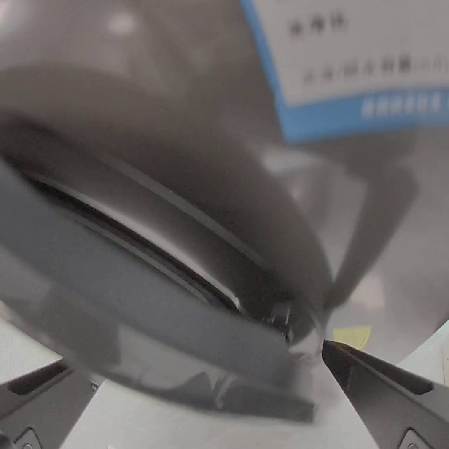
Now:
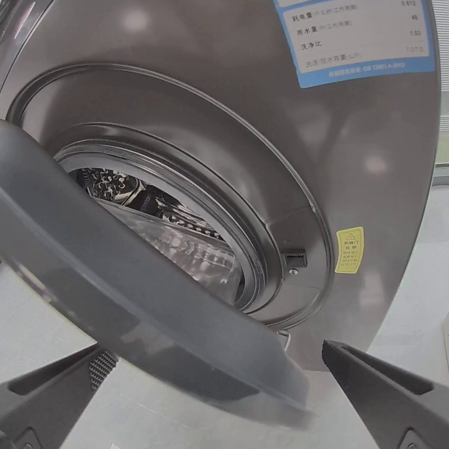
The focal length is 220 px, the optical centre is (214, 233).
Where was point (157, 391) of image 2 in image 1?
[144, 412]
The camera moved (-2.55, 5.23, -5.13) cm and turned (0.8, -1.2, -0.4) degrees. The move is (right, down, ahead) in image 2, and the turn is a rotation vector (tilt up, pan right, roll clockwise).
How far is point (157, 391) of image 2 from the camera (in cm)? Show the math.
Match in image 1: (144, 412)
Lens distortion: too large to triangulate
Depth ≈ 58.0 cm
